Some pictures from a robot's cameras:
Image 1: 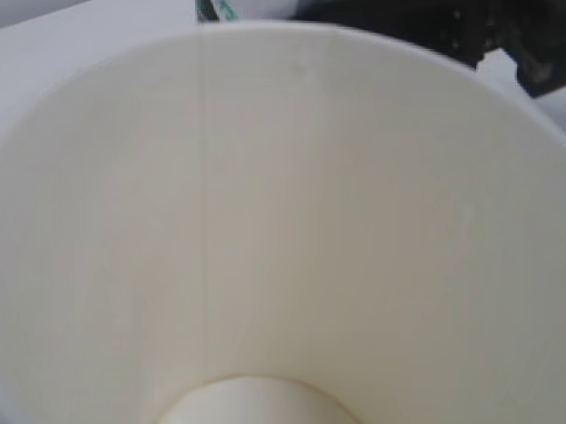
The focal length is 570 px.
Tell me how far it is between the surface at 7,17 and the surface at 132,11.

0.103 m.

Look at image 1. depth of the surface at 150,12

0.508 m.

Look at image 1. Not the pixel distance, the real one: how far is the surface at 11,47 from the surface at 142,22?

0.114 m.

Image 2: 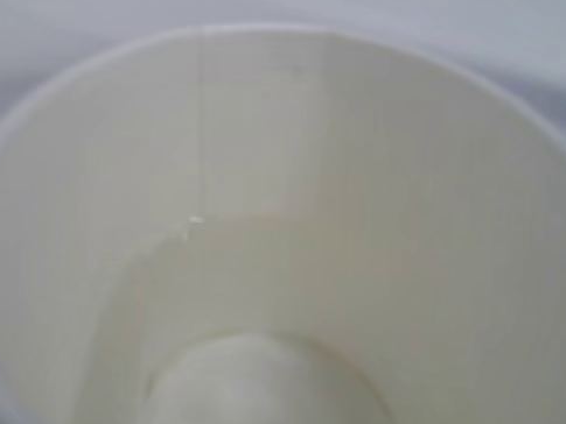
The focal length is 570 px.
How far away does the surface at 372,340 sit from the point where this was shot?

0.112 m.

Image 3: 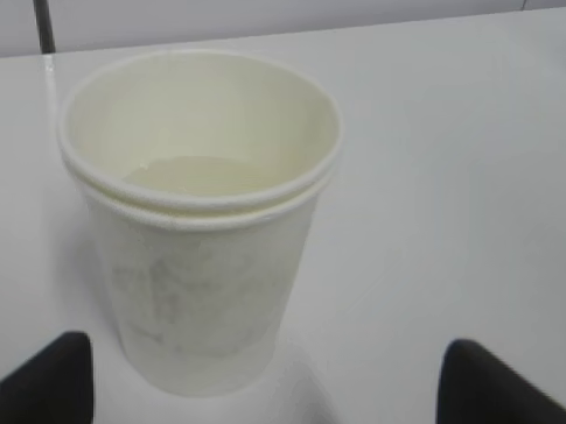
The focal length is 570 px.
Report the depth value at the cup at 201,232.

0.117 m.

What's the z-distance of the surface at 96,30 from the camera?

0.350 m.

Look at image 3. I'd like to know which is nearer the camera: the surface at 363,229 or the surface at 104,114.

The surface at 104,114.

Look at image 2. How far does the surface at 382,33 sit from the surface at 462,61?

0.066 m.

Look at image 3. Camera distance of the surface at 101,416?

0.163 m.

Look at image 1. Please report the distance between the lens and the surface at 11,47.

0.409 m.

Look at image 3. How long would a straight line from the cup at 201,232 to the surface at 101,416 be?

0.080 m.

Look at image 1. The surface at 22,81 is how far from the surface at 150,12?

0.180 m.

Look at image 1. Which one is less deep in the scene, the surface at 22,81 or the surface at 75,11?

The surface at 22,81.

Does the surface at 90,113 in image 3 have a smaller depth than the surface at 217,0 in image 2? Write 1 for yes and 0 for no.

1

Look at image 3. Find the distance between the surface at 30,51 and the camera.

0.342 m.

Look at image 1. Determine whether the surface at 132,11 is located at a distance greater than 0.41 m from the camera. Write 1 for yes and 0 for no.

1

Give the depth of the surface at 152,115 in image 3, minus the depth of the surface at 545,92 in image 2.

-0.191 m.

